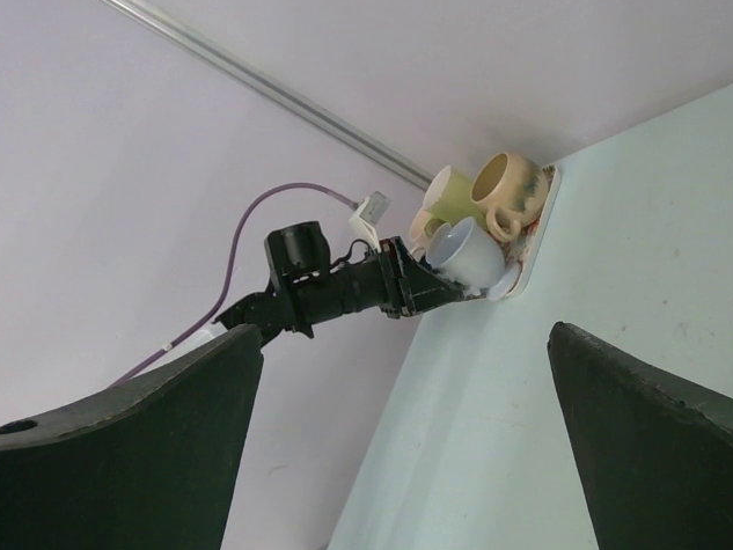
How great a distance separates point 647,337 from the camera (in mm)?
431

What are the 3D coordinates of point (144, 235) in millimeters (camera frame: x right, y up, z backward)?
(-365, 65, -853)

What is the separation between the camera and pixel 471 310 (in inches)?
29.68

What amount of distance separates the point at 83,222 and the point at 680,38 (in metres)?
0.857

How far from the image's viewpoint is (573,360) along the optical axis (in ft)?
0.413

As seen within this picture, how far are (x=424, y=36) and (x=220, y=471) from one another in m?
0.641

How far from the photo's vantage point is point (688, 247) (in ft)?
1.428

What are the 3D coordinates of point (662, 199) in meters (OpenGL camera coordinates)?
(0.308, 0.078, -0.492)

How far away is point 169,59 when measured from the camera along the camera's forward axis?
88.5 cm

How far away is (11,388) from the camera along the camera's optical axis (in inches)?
30.75

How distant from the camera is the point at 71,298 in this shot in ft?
2.668

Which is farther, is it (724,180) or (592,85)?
(592,85)

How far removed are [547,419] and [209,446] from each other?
1.517 feet

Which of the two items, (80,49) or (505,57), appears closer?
(505,57)

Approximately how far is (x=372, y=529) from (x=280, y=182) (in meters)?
0.603

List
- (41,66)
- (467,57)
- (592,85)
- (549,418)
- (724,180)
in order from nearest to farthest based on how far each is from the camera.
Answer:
(724,180) → (549,418) → (592,85) → (467,57) → (41,66)

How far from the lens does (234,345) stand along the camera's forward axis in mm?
130

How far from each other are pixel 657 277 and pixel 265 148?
699 millimetres

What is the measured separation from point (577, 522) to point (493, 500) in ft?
0.399

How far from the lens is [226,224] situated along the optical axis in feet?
2.937

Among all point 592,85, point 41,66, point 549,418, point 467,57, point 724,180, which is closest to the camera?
point 724,180

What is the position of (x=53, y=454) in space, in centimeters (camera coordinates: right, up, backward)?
(-3.9, -2.3, -6.5)
